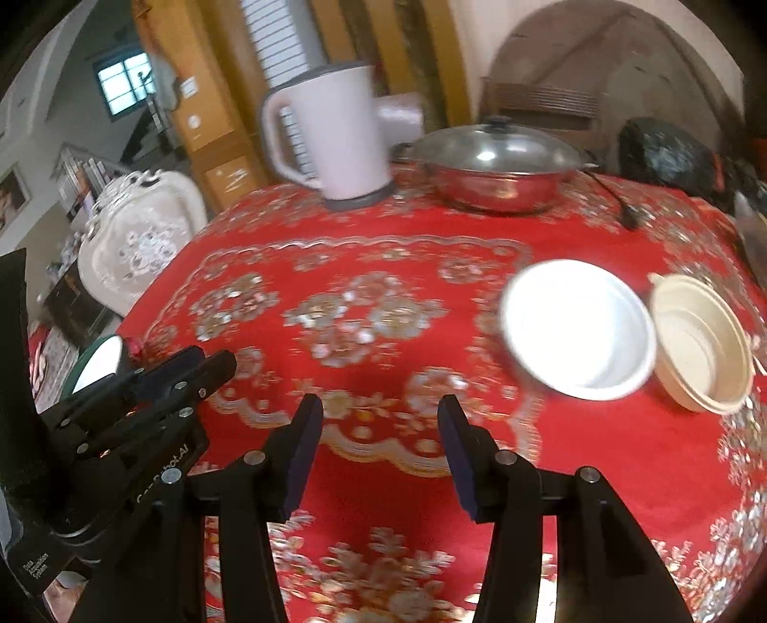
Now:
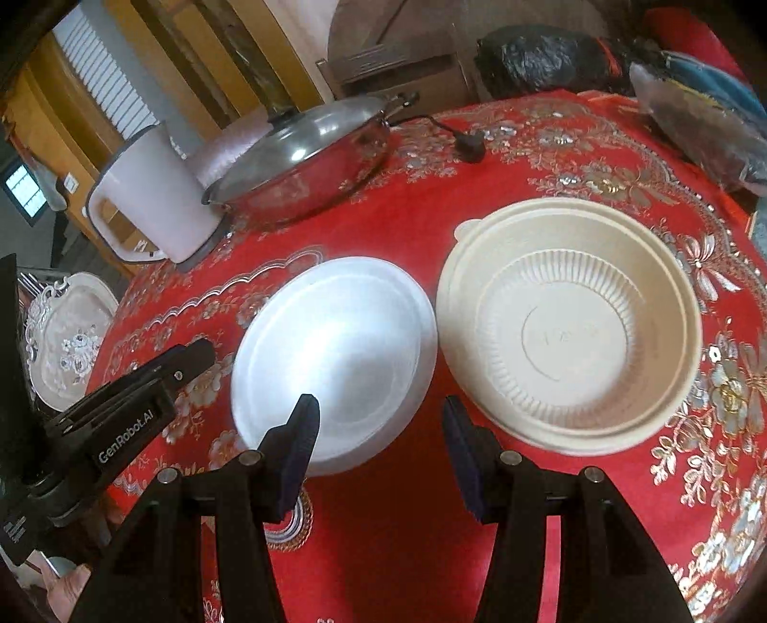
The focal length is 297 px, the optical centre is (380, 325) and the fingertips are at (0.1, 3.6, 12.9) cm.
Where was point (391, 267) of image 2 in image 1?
[625, 284]
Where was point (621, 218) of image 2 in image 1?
[728, 310]
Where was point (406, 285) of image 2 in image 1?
[634, 298]
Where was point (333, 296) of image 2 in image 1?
[580, 287]
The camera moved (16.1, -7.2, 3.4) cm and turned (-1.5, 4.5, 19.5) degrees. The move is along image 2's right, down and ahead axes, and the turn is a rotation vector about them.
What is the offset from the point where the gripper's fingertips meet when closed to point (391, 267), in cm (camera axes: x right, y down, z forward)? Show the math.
Same point in image 1: (625, 284)
Lens distortion: too large to triangulate
Depth by eye ≈ 16.6 cm
Right of the camera = (x − centre x) × depth ÷ focal length = (391 − 380) × 16.6 ÷ 297 = 0.6 cm
Down from the camera = (y − centre y) × depth ÷ focal length = (267 − 325) × 16.6 ÷ 297 = -3.2 cm
Offset = (right, down, depth) − fingertips = (0.6, -3.2, 16.6) − (0.1, 3.6, 12.9) = (0.5, -6.8, 3.7) cm
Between the fingers? no
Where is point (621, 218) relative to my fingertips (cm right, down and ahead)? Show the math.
Same point in image 1: (728, 310)
Lens distortion: too large to triangulate
Depth by eye ≈ 12.7 cm
Right of the camera ≈ 14.8 cm
Down from the camera ≈ -6.6 cm
Offset = (right, down, depth) − fingertips = (14.8, -6.6, 12.7) − (0.1, 3.6, 12.9) = (14.7, -10.2, -0.2) cm
Between the fingers? no
